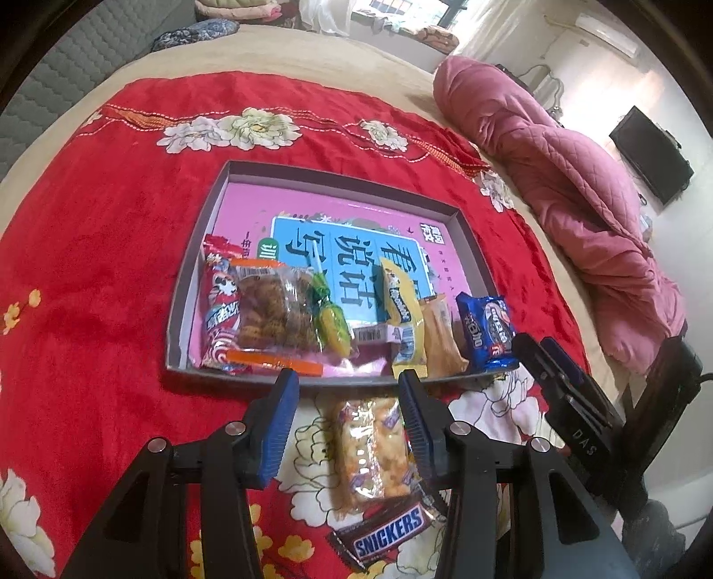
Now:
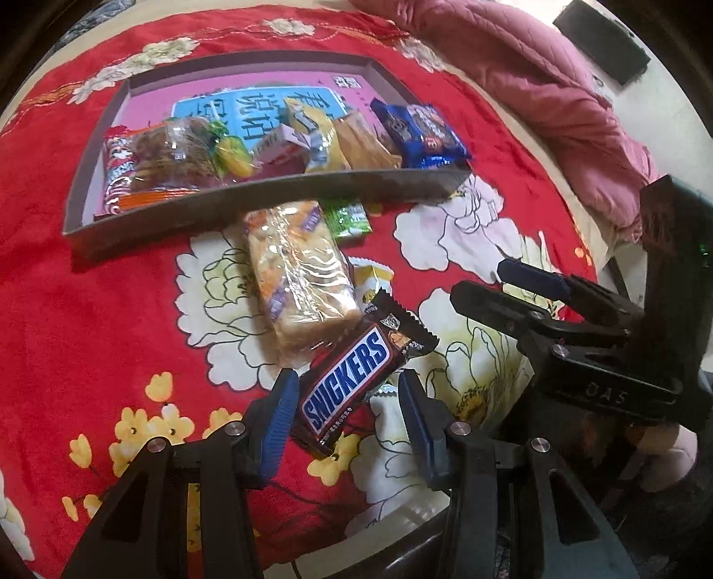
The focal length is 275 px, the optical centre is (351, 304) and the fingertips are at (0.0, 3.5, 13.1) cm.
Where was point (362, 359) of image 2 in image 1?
[405, 523]
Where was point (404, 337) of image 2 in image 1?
[435, 512]
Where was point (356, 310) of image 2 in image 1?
[408, 491]
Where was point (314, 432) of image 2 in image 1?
[357, 557]
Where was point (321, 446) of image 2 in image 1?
[359, 566]
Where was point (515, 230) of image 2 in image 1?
[536, 409]
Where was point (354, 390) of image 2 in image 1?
[395, 541]
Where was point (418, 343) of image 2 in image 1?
[442, 516]
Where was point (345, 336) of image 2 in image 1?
[397, 506]
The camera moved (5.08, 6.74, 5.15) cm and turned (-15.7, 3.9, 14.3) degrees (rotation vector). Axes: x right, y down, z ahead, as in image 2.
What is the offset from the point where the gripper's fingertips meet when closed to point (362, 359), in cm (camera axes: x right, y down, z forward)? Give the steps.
Same point in image 1: (405, 523)
Lens distortion: too large to triangulate
Depth by eye ≈ 12.5 cm
Right of the camera = (x − centre x) × depth ÷ focal length = (362 − 351) × 12.5 ÷ 275 = 0.5 cm
Down from the camera = (y − centre y) × depth ÷ focal length = (359 − 304) × 12.5 ÷ 275 = 2.5 cm
Offset = (right, down, depth) − fingertips = (0.5, 2.5, 12.5) − (0.0, 3.5, 13.1) = (0.5, -1.0, -0.6) cm
If I closed now, would that point be between the fingertips? maybe
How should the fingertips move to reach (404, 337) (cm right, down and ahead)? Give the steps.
Same point in image 1: (435, 512)
Lens distortion: too large to triangulate
Depth by eye ≈ 13.1 cm
Right of the camera = (x − centre x) × depth ÷ focal length = (404 − 351) × 13.1 ÷ 275 = 2.5 cm
Down from the camera = (y − centre y) × depth ÷ focal length = (337 − 304) × 13.1 ÷ 275 = 1.6 cm
Offset = (right, down, depth) − fingertips = (2.5, 1.6, 13.1) − (0.0, 3.5, 13.1) = (2.5, -1.9, 0.0) cm
If I closed now, would that point be between the fingertips? no
